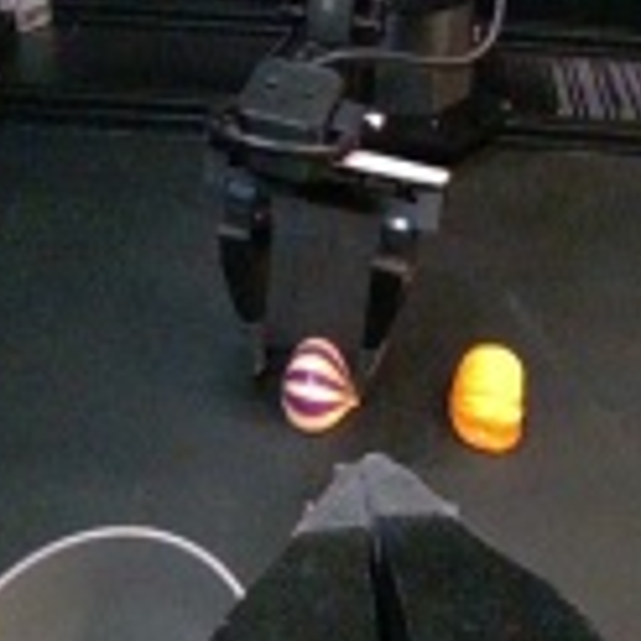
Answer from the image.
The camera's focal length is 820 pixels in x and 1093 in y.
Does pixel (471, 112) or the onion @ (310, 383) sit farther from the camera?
Pixel (471, 112).
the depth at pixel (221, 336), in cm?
About 63 cm.
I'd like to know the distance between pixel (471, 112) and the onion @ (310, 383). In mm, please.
About 356 mm.
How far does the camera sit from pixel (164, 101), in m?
About 0.84 m.
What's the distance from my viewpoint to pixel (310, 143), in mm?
About 453 mm.
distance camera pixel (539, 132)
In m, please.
About 0.82 m.
